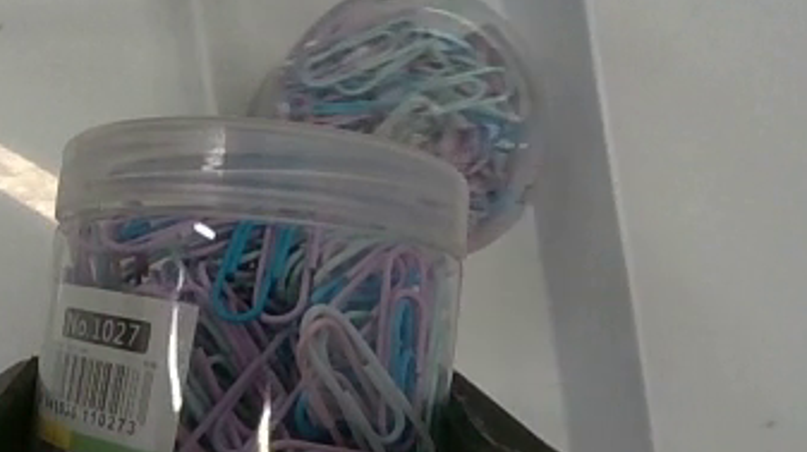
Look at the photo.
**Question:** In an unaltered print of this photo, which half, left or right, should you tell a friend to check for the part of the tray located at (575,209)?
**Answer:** Right

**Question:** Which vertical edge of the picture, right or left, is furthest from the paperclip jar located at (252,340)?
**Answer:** Right

